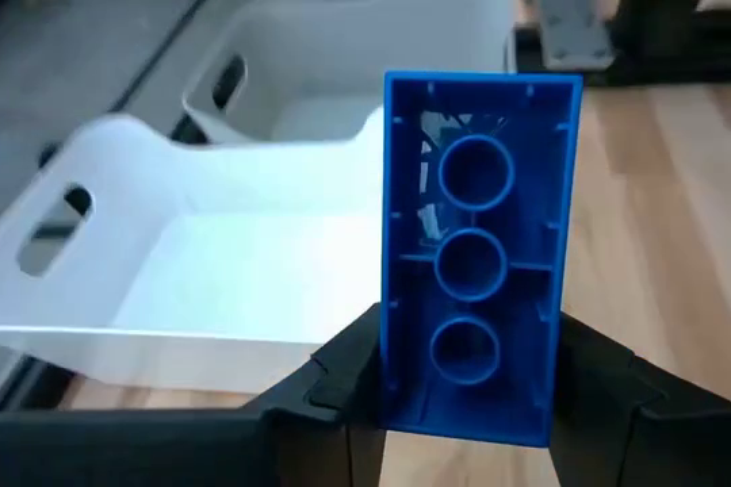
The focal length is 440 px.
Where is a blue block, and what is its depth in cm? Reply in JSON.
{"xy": [441, 387], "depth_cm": 8.2}
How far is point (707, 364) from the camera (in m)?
0.211
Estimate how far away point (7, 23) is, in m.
2.609
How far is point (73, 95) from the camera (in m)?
2.003
